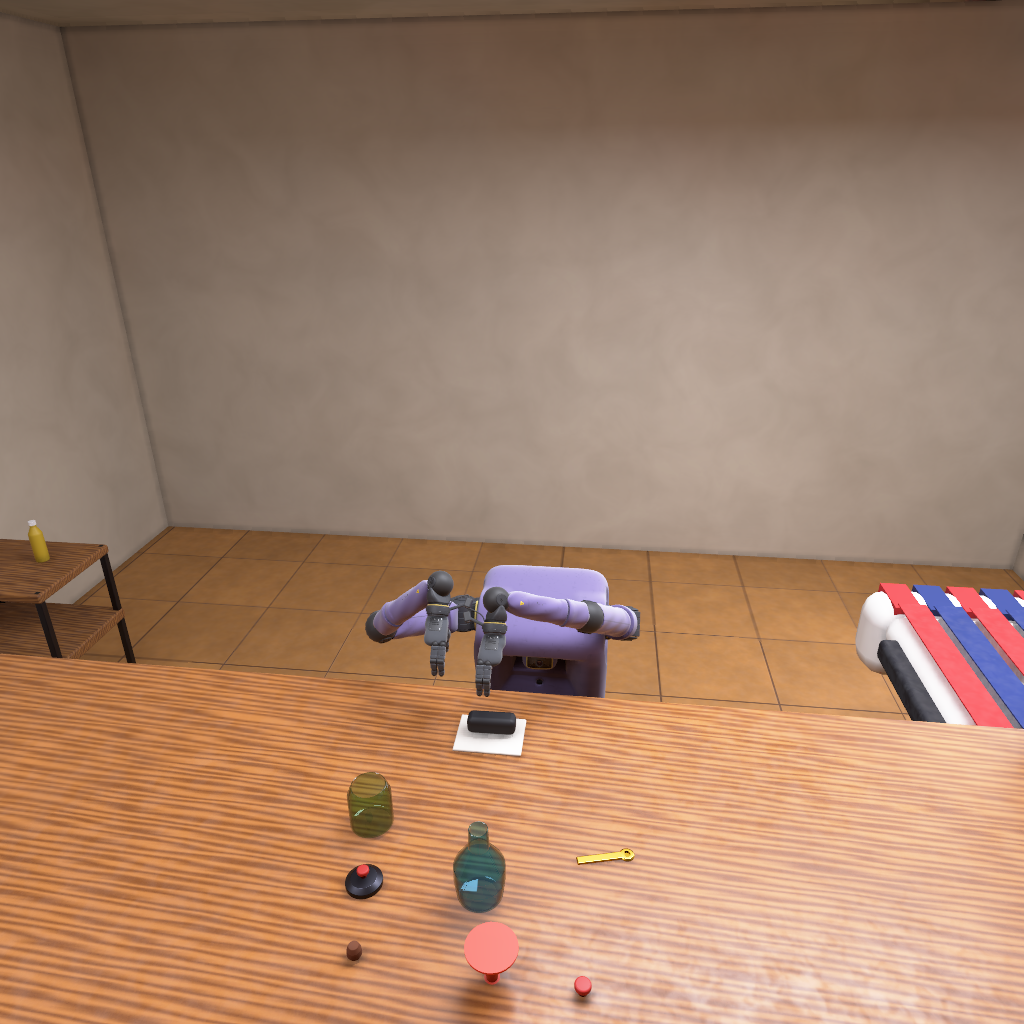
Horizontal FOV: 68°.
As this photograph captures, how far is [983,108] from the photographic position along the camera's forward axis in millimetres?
3710

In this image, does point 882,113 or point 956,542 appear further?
point 956,542

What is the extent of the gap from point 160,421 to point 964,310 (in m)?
4.91

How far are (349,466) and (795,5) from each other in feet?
11.50

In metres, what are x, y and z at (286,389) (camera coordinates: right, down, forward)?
(-1.434, -0.779, 4.776)

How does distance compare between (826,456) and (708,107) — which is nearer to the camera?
(708,107)

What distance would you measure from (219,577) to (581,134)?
10.869 feet

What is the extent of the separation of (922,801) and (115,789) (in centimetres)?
195.7

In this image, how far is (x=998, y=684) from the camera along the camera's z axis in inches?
90.01

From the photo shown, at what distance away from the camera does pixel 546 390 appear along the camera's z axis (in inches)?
180.07

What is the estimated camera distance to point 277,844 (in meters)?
1.69

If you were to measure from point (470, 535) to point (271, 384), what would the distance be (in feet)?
5.27

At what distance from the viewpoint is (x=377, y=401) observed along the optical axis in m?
4.74

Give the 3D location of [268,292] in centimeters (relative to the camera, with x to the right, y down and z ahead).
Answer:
(-146.9, -132.4, 452.9)

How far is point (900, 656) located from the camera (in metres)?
2.56

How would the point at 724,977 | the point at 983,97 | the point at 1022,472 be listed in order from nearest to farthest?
the point at 724,977 → the point at 983,97 → the point at 1022,472

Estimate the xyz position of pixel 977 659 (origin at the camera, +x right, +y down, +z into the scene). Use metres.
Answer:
(1.489, 0.472, 2.402)

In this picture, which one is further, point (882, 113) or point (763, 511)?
point (763, 511)

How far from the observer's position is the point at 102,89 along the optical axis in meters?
4.17

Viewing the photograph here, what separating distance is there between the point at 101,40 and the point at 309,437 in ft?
7.88

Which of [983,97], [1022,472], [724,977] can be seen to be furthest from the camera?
[1022,472]

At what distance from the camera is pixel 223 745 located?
1.98 m

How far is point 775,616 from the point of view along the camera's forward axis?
4.22 m
